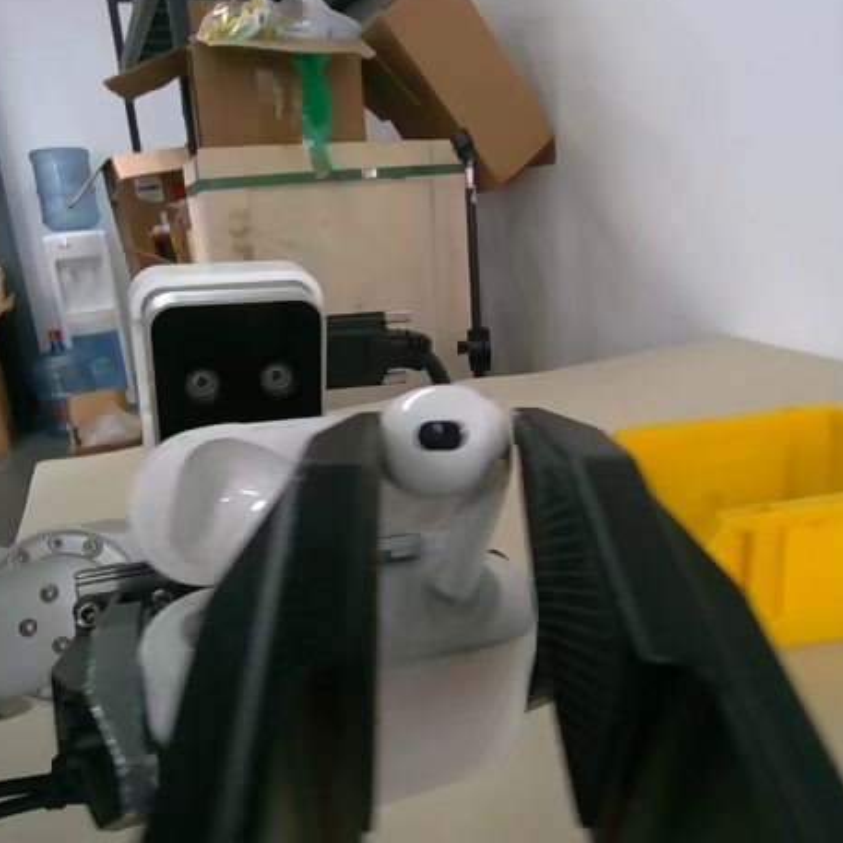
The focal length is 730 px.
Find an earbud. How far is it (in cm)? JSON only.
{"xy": [447, 432], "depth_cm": 9.7}
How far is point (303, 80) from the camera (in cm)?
90.9
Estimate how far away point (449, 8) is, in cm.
93.5
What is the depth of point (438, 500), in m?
0.096
